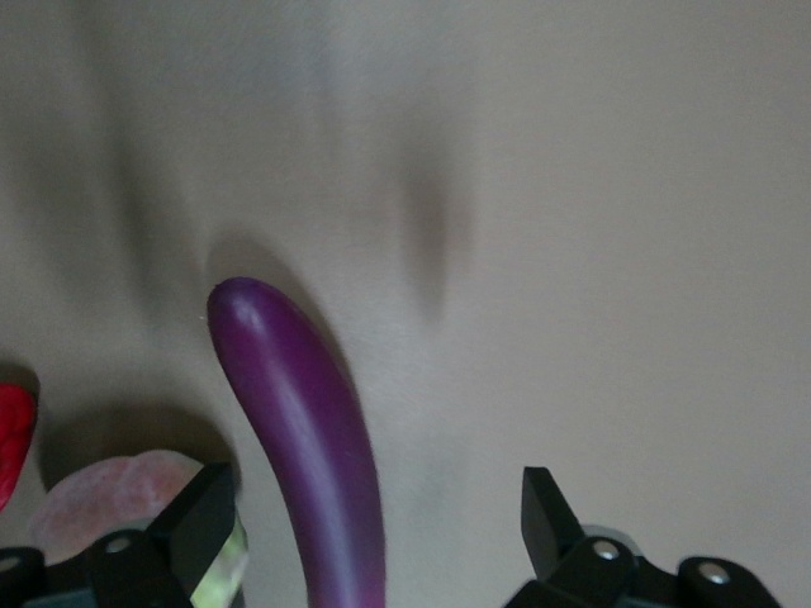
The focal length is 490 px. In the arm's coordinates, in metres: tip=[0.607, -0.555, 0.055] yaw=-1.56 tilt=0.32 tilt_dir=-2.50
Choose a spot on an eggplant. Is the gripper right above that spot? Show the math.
Eggplant: at (304, 431)
Going straight down, the gripper lands at: (363, 423)
Offset right in the image ≈ -0.023 m
Offset up in the image ≈ 0.010 m
Image right, in the arm's axes = (cos(yaw), sin(yaw)) = (cos(-1.56), sin(-1.56)) = (0.011, -1.000)
Image up, in the arm's axes = (-sin(yaw), cos(yaw)) = (1.000, 0.011)
Move = offset right * image right + offset up * image up = -0.023 * (0.011, -1.000) + 0.010 * (1.000, 0.011) = (0.010, 0.023) m
Goal = tip + move = (0.607, -0.555) + (0.010, 0.023) = (0.617, -0.532) m
Length of the move = sqrt(0.010^2 + 0.023^2) = 0.025 m
Lined up (within 0.02 m)? 0.025 >= 0.02, so no
